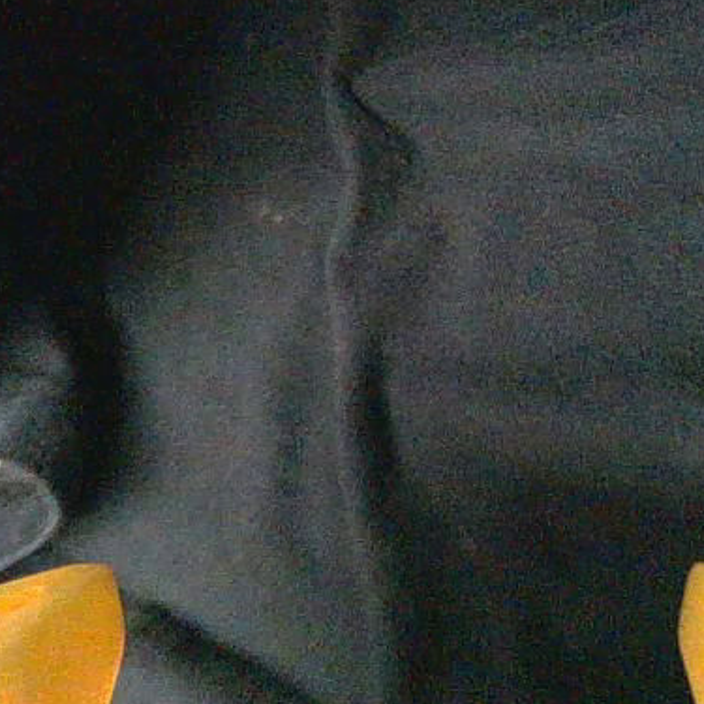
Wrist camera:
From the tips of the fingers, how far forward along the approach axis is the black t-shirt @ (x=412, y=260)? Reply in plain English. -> In the gripper's forward direction, the gap from the tips to the black t-shirt @ (x=412, y=260) measures 0.074 meters.
